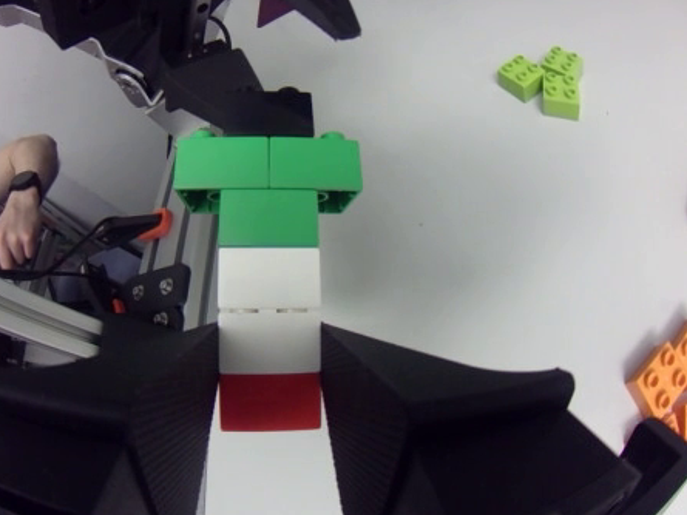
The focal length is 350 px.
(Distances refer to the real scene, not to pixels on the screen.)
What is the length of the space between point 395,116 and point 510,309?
19.1cm

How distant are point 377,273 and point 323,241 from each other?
54mm

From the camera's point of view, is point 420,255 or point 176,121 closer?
point 420,255

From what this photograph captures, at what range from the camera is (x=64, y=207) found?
3.442 feet

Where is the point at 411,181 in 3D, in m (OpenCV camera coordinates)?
(0.053, -0.057, 0.260)

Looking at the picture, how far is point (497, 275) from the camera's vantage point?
0.207m

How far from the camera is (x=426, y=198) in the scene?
249mm

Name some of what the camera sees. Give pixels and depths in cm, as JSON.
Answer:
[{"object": "red brick", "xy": [270, 400], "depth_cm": 10.3}, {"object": "white brick", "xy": [269, 295], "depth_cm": 10.8}]

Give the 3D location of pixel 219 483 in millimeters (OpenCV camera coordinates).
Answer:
(-84, 175, 216)

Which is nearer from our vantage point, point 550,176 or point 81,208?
point 550,176

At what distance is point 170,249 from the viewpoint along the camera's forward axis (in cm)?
28.6

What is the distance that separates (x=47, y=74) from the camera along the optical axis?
2.523ft

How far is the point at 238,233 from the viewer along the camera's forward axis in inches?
4.23

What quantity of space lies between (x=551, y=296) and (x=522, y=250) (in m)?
0.036

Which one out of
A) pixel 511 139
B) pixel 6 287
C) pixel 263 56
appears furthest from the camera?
pixel 263 56

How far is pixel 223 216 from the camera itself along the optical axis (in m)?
0.107

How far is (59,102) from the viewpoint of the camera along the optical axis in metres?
0.847

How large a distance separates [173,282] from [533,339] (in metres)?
0.260
